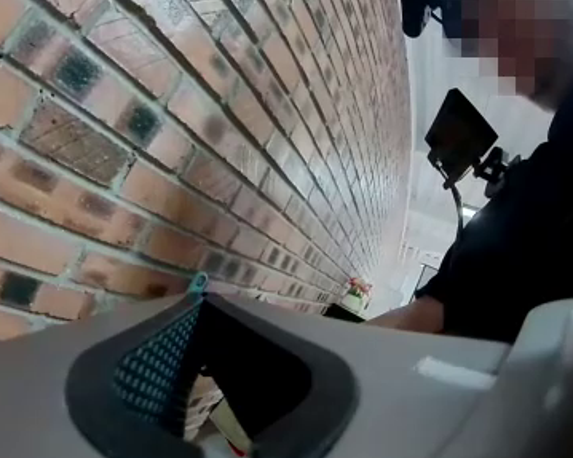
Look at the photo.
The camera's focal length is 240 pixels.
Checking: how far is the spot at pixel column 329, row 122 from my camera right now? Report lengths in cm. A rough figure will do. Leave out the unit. 60
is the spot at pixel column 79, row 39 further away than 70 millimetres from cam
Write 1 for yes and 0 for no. 1
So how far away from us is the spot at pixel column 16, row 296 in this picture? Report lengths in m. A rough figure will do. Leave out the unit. 0.16
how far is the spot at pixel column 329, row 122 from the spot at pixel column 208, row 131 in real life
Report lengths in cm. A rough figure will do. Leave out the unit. 40
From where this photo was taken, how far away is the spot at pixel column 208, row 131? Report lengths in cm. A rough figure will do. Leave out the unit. 30
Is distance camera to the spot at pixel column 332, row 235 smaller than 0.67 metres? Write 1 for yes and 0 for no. 0
